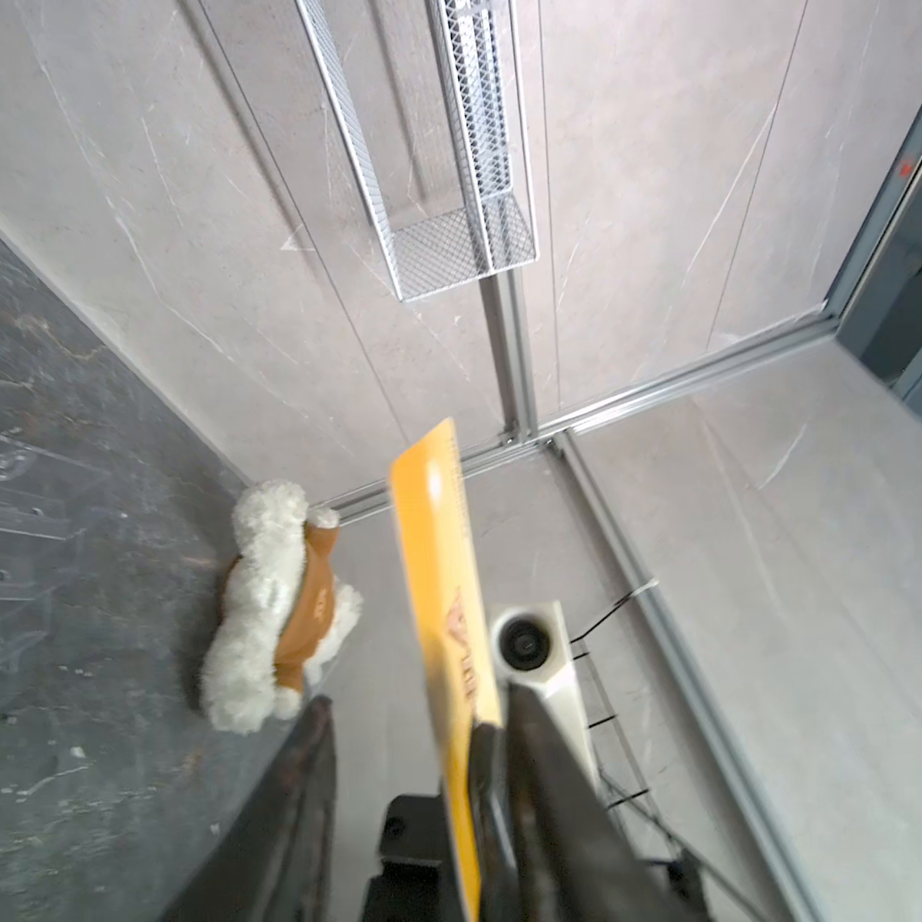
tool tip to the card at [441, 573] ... 1 inch
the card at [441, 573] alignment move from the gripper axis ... right by 0.4 cm; up by 2.5 cm
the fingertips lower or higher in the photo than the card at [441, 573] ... lower
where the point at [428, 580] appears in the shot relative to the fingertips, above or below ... above
